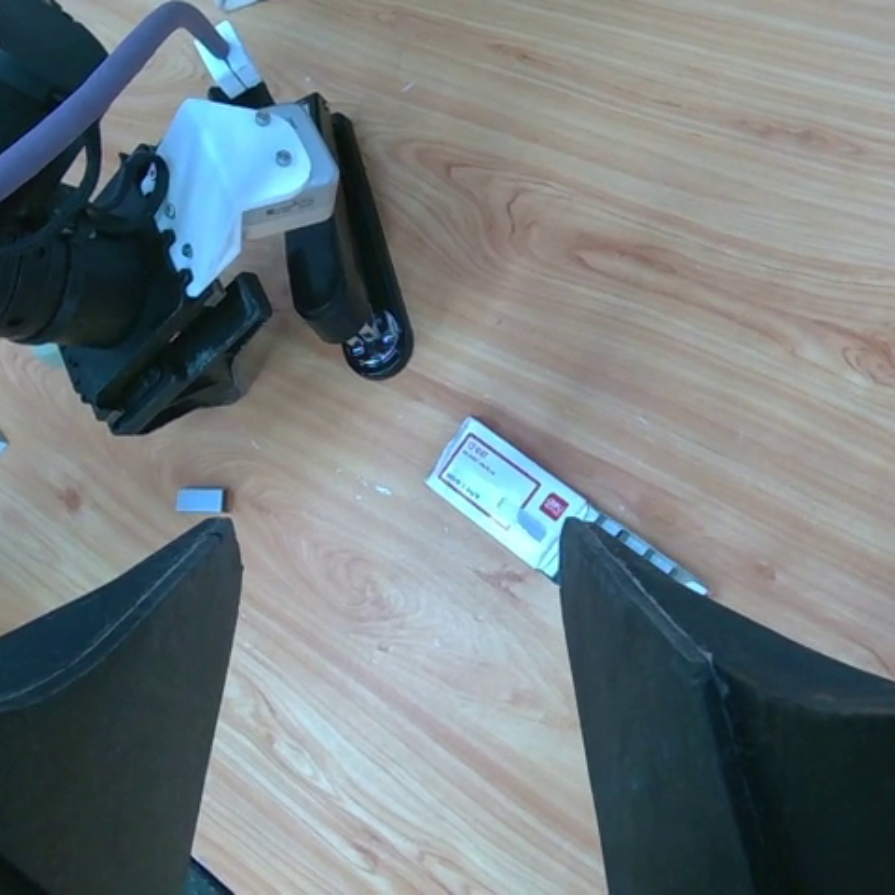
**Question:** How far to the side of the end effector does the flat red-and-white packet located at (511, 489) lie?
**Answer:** right by 57 mm

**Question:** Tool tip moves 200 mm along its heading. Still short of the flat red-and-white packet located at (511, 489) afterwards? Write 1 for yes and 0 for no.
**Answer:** 0

